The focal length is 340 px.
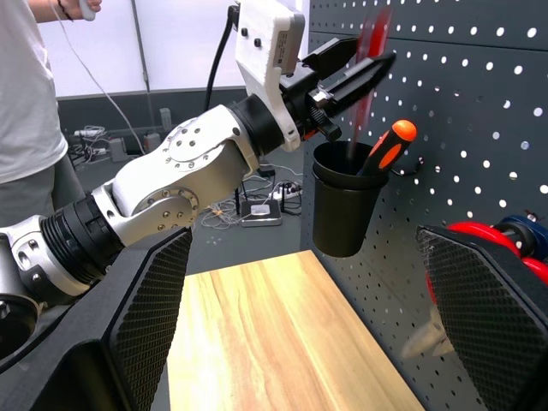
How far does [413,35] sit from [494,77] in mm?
101

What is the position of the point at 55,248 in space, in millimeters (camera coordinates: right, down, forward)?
(-143, 28, 221)

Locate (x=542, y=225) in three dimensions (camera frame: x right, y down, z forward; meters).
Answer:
(0.186, 0.013, 0.226)

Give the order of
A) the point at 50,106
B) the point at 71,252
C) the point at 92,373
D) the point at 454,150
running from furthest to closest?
the point at 50,106, the point at 454,150, the point at 71,252, the point at 92,373

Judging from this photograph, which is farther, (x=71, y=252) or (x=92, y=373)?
(x=71, y=252)

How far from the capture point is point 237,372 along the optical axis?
44.0 centimetres

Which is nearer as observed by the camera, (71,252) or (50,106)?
(71,252)

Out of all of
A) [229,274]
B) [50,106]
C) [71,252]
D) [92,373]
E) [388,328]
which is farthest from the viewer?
[50,106]

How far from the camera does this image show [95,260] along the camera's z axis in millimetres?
228

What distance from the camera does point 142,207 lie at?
0.746 ft

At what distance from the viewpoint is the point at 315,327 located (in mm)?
505

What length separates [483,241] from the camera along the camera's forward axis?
81 millimetres

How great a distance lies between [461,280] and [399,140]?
0.755 ft

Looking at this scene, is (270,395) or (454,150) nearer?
(454,150)

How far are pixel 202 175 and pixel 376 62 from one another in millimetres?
162

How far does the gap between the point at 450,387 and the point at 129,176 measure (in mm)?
376

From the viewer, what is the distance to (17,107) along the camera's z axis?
80.3 centimetres

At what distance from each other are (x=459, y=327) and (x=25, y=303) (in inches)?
9.65

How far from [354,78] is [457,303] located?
22.0cm

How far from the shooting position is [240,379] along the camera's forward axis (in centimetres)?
43.2

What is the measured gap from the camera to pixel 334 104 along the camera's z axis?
0.849 ft

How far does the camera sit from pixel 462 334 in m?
0.08

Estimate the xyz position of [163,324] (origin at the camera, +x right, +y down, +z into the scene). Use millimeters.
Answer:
(-25, 28, 79)
